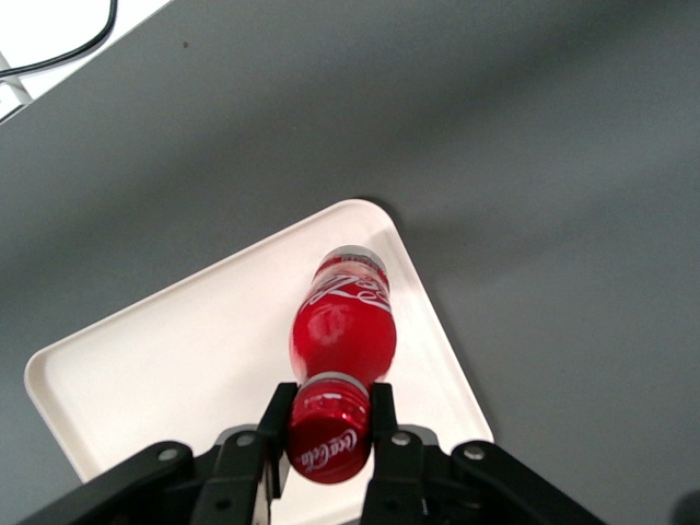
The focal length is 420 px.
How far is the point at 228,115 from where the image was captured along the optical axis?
334 mm

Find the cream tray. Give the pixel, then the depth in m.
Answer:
(176, 373), 0.377 m

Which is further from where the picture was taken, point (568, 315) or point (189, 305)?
point (189, 305)

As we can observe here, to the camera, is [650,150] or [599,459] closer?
[650,150]

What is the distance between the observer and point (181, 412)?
383 millimetres

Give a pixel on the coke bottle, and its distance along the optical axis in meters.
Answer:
(341, 329), 0.168 meters

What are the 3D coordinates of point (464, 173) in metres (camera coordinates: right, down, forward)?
(0.085, -0.070, 0.329)

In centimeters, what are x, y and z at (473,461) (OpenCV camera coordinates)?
(2.8, 4.7, 9.8)

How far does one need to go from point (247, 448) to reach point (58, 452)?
0.41 meters

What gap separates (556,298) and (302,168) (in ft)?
0.76

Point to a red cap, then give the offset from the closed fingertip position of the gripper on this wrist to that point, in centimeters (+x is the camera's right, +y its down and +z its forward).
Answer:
(326, 439), offset (0.2, -0.3, -3.4)

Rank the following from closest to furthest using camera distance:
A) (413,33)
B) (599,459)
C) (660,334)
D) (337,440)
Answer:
(337,440) < (413,33) < (660,334) < (599,459)

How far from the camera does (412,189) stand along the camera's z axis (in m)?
0.33

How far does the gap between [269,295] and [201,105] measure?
0.16 meters

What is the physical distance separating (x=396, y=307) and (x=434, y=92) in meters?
0.17

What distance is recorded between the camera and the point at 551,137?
1.048ft

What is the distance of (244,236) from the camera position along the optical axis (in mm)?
351

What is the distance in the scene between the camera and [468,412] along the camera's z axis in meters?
0.36

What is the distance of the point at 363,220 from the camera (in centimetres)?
33.9

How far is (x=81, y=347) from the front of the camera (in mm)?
379
